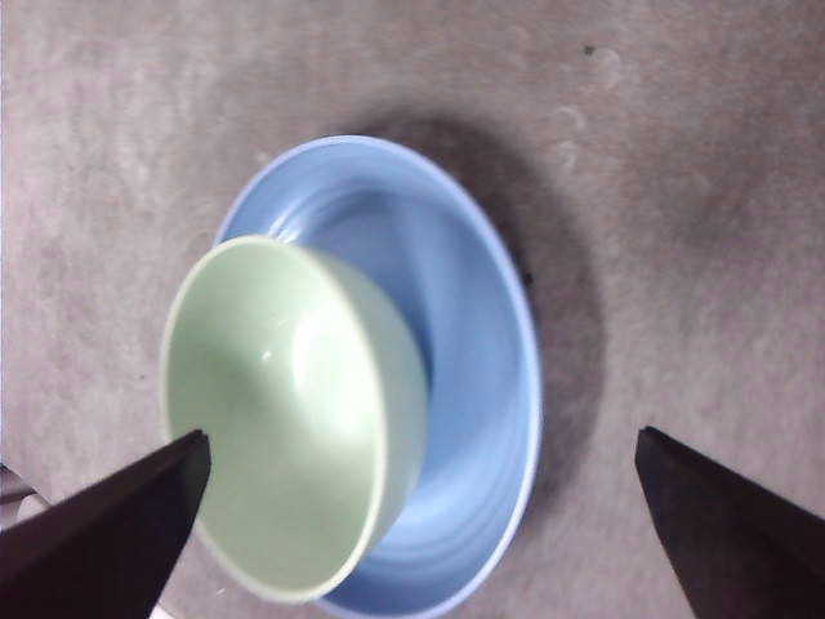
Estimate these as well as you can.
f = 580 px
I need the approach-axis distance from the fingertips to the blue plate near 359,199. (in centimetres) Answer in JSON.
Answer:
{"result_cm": 15.8}
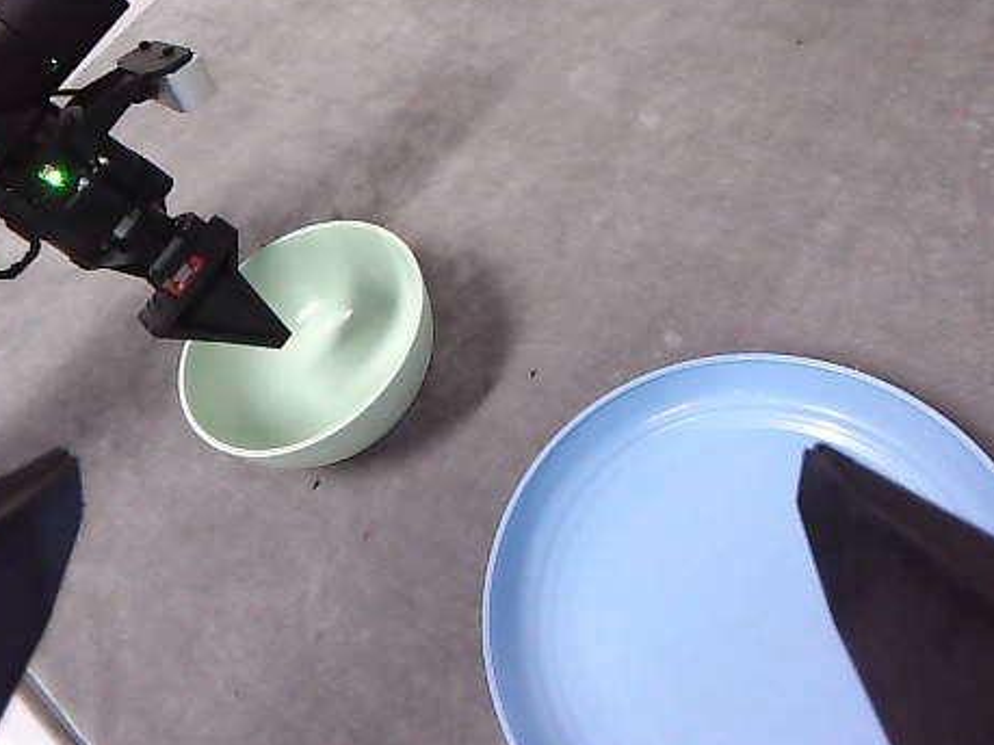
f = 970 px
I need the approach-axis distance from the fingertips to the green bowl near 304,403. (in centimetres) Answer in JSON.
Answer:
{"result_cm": 35.1}
